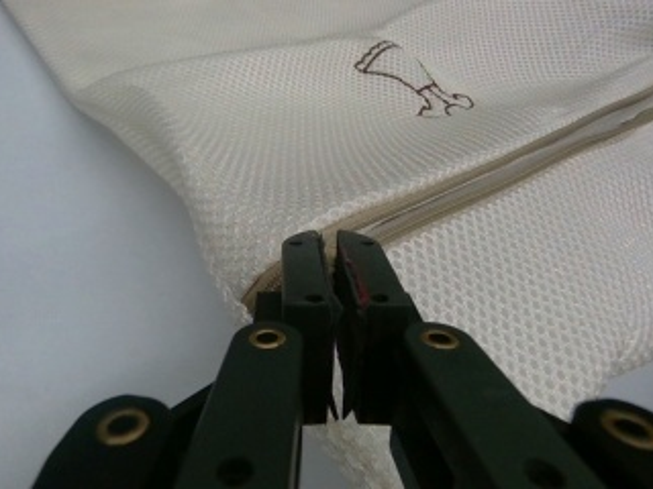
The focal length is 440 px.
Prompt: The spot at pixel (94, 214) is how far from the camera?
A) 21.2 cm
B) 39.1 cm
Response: A

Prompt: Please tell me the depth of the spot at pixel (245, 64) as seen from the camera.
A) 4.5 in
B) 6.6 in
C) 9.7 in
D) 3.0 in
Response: C

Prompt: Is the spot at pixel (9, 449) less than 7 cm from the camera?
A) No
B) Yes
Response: A

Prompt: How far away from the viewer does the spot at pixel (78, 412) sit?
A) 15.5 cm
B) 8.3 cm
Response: A

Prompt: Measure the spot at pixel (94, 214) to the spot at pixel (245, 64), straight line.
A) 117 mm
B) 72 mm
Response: A

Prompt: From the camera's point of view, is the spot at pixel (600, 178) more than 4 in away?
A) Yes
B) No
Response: A

